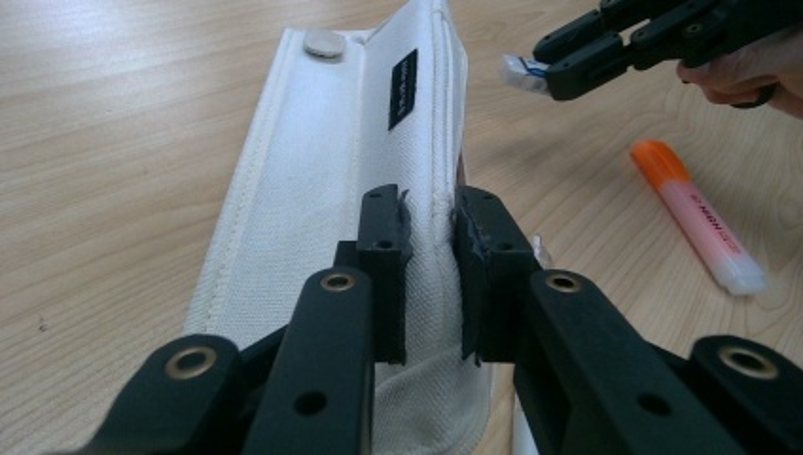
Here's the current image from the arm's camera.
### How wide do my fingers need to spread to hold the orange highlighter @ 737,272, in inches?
0.8 inches

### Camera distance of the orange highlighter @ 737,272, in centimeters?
23.5 centimeters

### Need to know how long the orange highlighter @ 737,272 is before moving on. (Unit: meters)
0.121 meters

